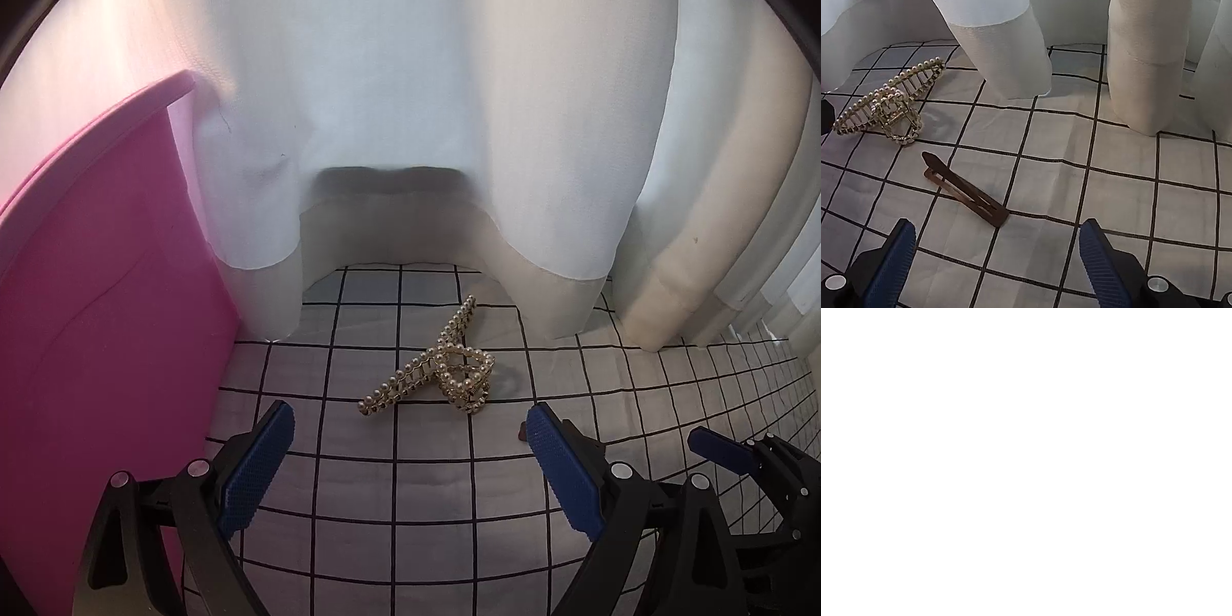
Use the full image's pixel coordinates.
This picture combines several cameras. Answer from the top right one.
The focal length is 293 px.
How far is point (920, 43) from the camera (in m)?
0.300
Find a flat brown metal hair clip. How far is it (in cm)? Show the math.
Pixel: (965, 188)
Endpoints: (924, 162), (1005, 222)
Apparent size = √((1005 - 924)² + (222 - 162)²) = 101 px
Physical size ≈ 6.1 cm
Depth = focal length × physical size / apparent size = 293 × 6.1 / 101 = 17.7 cm
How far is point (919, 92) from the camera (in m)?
0.246
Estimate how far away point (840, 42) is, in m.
0.262
